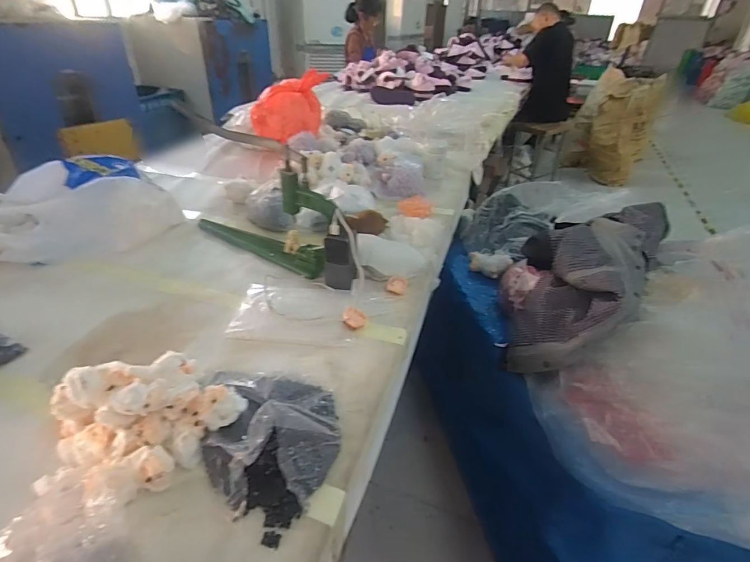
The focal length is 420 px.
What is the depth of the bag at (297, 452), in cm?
53.1
